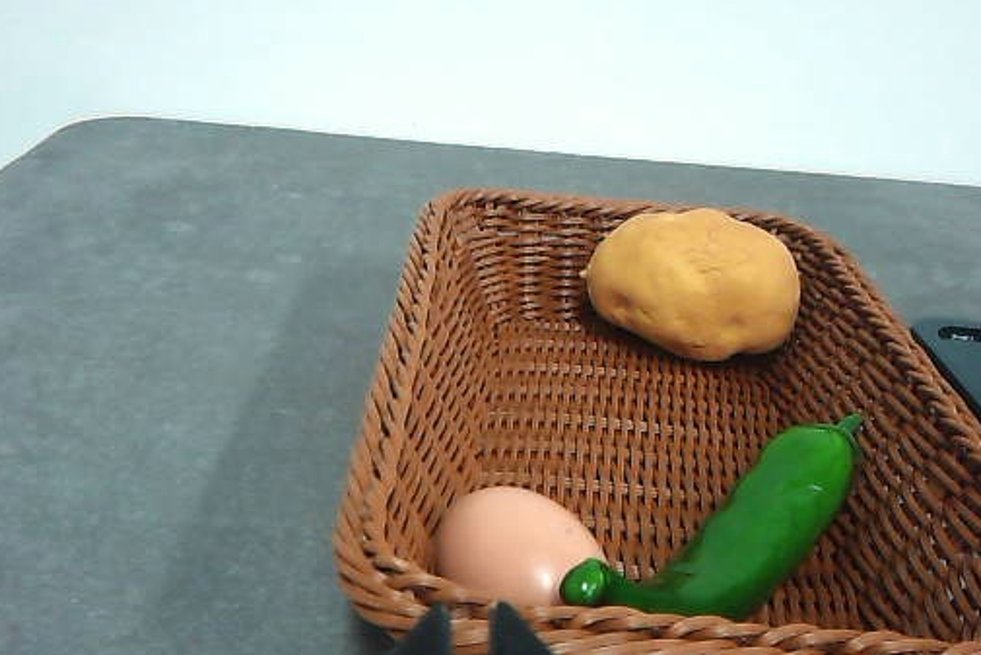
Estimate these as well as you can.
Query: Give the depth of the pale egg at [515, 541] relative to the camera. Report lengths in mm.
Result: 241 mm
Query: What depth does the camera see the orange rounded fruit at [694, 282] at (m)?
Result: 0.374 m
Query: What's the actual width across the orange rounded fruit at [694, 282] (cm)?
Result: 6.4 cm
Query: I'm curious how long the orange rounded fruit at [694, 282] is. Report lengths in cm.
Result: 9.2 cm
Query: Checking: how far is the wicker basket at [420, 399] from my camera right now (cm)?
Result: 28.9 cm
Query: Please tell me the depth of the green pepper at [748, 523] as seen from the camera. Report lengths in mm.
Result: 275 mm
